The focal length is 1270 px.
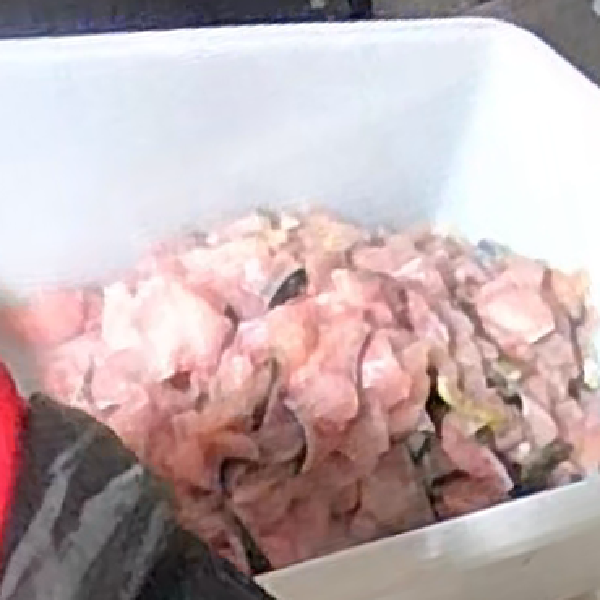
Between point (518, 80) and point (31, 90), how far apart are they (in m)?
0.31

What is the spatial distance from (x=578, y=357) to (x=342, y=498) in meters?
0.21

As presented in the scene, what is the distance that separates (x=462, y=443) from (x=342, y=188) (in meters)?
0.24

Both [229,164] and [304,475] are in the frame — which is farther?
[229,164]

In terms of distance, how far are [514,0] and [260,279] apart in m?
0.34

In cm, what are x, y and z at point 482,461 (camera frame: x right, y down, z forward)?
(10.3, 9.1, 70.5)

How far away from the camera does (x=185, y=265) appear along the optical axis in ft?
2.37

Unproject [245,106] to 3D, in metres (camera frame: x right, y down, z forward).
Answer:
(-0.032, -0.119, 0.803)

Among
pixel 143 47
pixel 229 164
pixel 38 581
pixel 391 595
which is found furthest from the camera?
pixel 229 164

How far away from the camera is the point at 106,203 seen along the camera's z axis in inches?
33.18

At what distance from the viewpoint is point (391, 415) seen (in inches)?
26.83

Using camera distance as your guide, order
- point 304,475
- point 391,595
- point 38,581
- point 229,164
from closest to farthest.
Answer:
point 38,581 < point 391,595 < point 304,475 < point 229,164

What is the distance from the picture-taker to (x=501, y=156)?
848 millimetres

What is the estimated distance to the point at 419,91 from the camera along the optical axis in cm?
82.5

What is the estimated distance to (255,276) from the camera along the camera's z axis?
0.70 meters

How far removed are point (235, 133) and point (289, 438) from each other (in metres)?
0.24

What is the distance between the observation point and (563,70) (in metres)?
0.83

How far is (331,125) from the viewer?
830 mm

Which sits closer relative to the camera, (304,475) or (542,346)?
(304,475)

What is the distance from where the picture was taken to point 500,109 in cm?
83.9

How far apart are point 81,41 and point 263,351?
0.22m

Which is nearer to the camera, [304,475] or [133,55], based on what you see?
[304,475]

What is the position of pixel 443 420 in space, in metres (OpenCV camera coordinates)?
(0.081, 0.068, 0.712)
